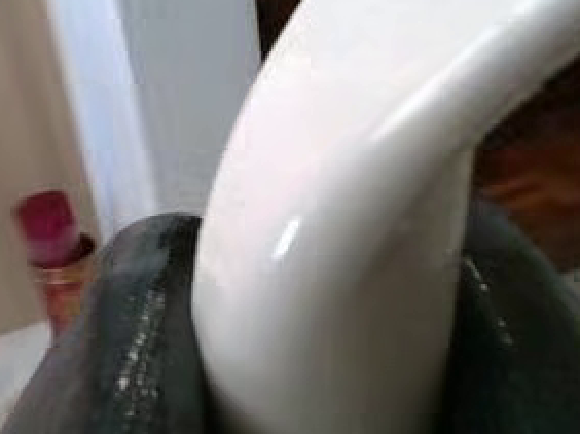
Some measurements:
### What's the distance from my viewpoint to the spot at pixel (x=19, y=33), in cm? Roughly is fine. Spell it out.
one hundred nineteen centimetres

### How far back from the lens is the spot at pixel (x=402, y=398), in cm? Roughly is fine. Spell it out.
seven centimetres

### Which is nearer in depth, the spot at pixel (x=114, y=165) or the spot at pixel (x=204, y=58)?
the spot at pixel (x=204, y=58)

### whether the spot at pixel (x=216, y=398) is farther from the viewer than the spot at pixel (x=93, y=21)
no

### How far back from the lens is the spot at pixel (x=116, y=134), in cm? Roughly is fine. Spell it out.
one hundred centimetres

